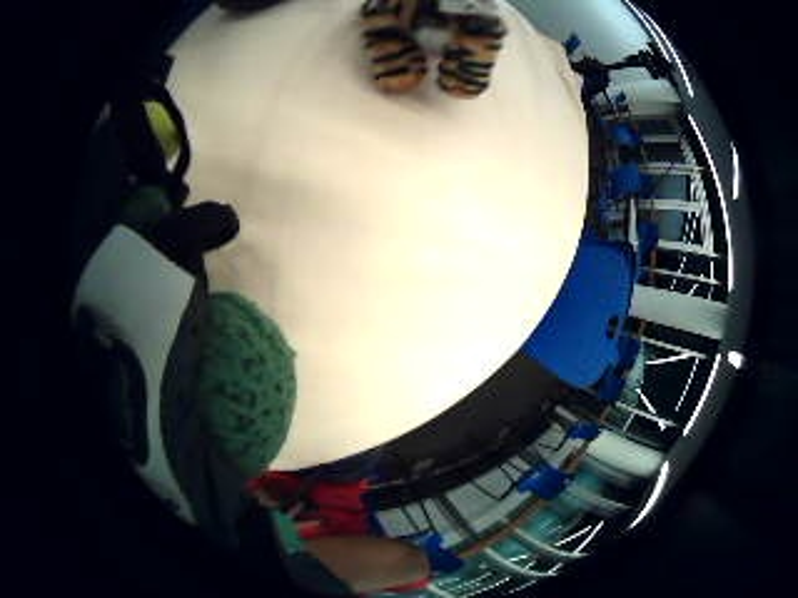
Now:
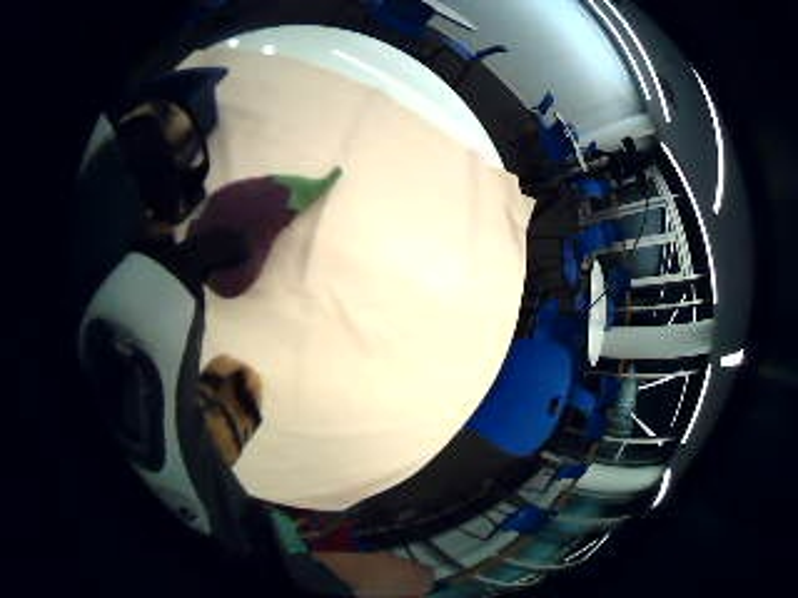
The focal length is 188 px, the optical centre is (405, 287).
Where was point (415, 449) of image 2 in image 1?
[489, 337]
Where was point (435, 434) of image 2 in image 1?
[517, 312]
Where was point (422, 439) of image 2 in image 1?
[501, 316]
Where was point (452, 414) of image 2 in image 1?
[538, 280]
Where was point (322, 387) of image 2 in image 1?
[321, 127]
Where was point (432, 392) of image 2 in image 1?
[518, 218]
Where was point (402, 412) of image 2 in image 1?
[477, 236]
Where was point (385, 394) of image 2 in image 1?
[448, 180]
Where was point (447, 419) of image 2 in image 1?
[533, 287]
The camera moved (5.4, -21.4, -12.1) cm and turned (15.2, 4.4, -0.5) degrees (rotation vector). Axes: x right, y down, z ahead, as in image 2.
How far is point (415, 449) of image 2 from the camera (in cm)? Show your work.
Same point in image 1: (489, 337)
Lens distortion: too large to triangulate
Depth by eye ~ 28.8 cm
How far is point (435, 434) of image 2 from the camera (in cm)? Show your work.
Same point in image 1: (517, 312)
Lens distortion: too large to triangulate
Depth by eye ~ 31.2 cm
